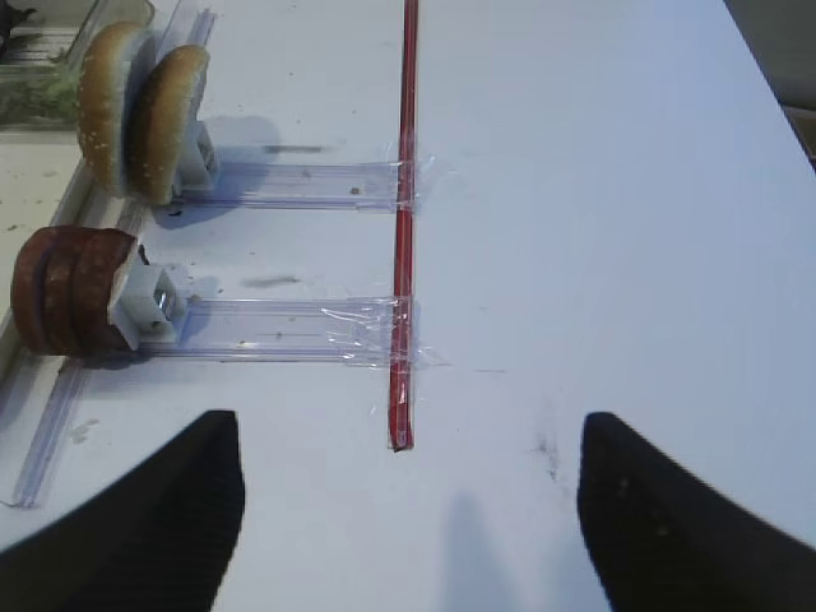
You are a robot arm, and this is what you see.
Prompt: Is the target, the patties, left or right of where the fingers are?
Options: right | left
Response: left

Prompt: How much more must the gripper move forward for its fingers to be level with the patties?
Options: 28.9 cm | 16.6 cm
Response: 16.6 cm

